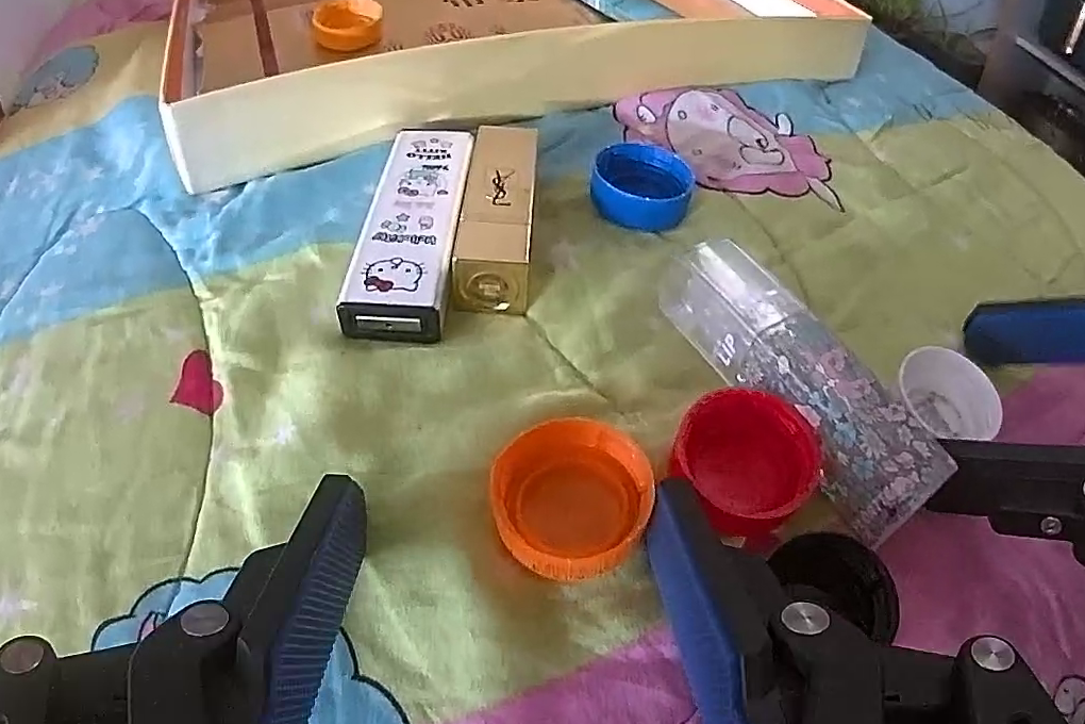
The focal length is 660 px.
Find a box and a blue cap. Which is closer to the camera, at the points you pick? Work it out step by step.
Box: at (497, 217), depth ≈ 16.4 cm
Blue cap: at (638, 183), depth ≈ 19.5 cm
Compare the depths: 16.4 < 19.5
Answer: box
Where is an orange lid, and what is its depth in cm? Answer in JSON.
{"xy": [573, 486], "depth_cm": 12.7}
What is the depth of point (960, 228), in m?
0.195
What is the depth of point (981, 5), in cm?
109.1
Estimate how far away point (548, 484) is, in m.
0.127
